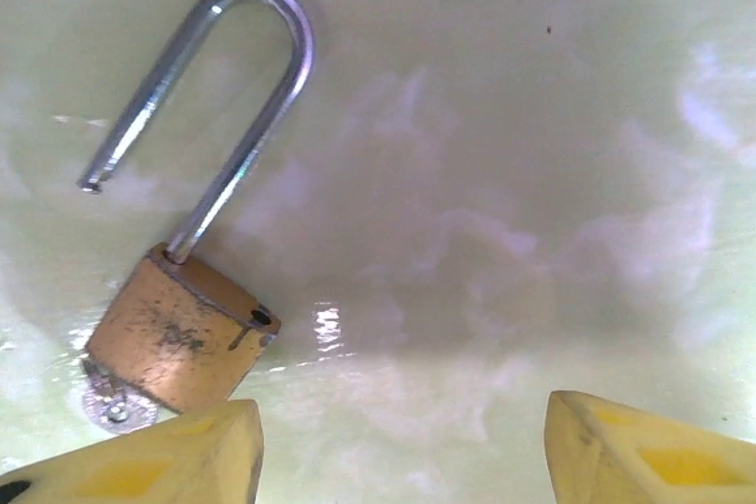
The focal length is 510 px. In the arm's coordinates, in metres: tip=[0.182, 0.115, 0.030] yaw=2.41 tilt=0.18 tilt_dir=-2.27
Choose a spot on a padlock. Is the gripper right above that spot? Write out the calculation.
Padlock: at (183, 332)
Where the gripper would land: (403, 356)
Gap right in the image ~ -0.043 m
Gap up in the image ~ 0.014 m
Image right, in the arm's axes = (cos(yaw), sin(yaw)) = (cos(2.41), sin(2.41)) = (-0.744, 0.668)
Image up, in the arm's axes = (-sin(yaw), cos(yaw)) = (-0.668, -0.744)
Move = gap right * image right + gap up * image up = -0.043 * (-0.744, 0.668) + 0.014 * (-0.668, -0.744) = (0.023, -0.039) m
New position = tip + move = (0.182, 0.115) + (0.023, -0.039) = (0.205, 0.076) m
Distance to move = sqrt(0.023**2 + (-0.039)**2) = 0.045 m
Lined up (within 0.02 m)? 0.045 >= 0.02, so no
